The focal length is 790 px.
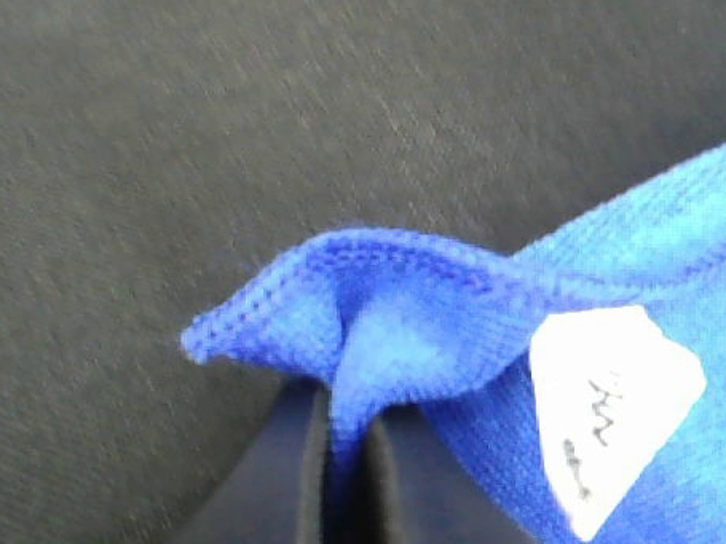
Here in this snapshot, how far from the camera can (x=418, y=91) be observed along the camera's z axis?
0.23m

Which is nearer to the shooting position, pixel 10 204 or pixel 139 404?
pixel 139 404

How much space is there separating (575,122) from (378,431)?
144 millimetres

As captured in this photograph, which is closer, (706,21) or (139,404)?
(139,404)

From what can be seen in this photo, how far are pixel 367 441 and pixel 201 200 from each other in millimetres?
128

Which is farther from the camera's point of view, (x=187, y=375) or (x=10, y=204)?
(x=10, y=204)

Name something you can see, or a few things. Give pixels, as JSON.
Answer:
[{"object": "white tag", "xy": [613, 415]}]

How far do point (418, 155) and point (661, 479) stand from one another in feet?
0.33

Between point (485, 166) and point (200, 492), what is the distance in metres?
0.11

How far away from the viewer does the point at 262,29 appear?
0.796 feet

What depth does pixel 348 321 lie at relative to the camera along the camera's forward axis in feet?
0.41

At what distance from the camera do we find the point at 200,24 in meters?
0.25

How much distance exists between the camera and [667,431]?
154mm

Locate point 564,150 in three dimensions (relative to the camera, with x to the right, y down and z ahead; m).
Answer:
(0.053, -0.032, 0.210)

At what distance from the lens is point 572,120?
215mm

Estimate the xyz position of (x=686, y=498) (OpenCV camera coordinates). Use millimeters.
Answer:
(59, 41, 149)

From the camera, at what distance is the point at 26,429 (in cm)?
18.1

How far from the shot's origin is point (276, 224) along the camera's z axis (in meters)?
0.20
